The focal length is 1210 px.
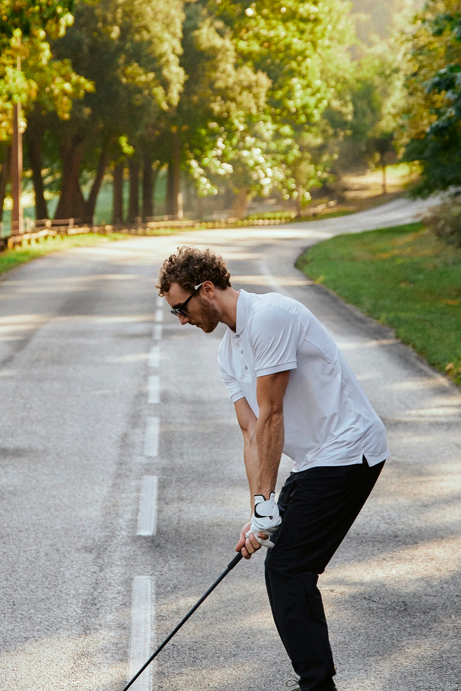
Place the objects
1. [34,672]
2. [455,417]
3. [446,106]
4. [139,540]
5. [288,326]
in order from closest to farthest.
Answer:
[288,326] < [34,672] < [139,540] < [455,417] < [446,106]

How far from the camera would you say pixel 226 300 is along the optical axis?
4.97m

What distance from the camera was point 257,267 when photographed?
105 ft

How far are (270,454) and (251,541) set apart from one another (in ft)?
1.24

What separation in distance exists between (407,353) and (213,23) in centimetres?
4031

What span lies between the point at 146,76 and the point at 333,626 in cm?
4009

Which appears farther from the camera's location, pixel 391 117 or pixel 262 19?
pixel 262 19

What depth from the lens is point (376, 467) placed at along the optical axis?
16.8 ft

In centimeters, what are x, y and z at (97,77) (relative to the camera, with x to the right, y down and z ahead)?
(-509, -1028, 4572)

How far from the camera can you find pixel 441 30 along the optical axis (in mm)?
18004

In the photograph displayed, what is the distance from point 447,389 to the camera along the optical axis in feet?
47.4

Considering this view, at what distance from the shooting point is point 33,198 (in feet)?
208

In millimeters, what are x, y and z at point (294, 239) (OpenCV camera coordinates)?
(2535, -4248, 48550)

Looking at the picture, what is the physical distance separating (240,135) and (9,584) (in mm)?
55340

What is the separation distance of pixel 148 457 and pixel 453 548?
3.40m

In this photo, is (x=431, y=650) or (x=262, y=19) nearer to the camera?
(x=431, y=650)

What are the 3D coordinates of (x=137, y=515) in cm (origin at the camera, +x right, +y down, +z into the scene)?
(-67, 122, 881)

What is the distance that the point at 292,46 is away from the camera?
5993 centimetres

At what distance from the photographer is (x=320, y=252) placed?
38.2m

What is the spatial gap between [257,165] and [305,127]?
3.96 m

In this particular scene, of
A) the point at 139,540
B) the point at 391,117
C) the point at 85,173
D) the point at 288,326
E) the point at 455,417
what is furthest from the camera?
the point at 85,173

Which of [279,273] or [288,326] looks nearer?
[288,326]

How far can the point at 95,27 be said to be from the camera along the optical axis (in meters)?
44.7
